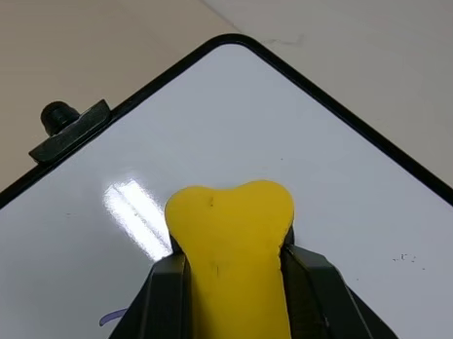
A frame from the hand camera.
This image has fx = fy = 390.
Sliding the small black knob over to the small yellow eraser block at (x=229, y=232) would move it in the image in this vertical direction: down.
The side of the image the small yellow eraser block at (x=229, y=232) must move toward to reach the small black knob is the left.
